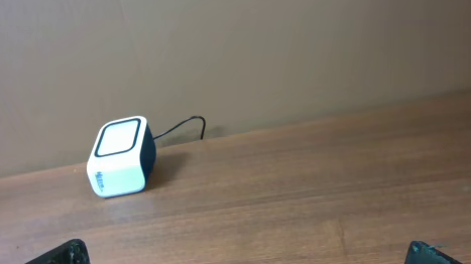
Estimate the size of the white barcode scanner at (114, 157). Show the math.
Actual size ≈ 11.1 cm
Endpoints: (88, 163), (155, 150)
Apparent size = √((155 − 88)² + (163 − 150)²) = 68 px
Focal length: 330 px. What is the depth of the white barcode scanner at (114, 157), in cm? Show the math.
Depth = focal length × actual size / apparent size = 330 × 11.1 / 68 = 53.9 cm
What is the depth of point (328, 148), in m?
0.515
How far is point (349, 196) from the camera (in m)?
0.398
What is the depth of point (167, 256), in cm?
37.4
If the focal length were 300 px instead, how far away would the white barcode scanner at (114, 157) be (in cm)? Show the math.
Depth = focal length × actual size / apparent size = 300 × 11.1 / 68 = 49.0 cm
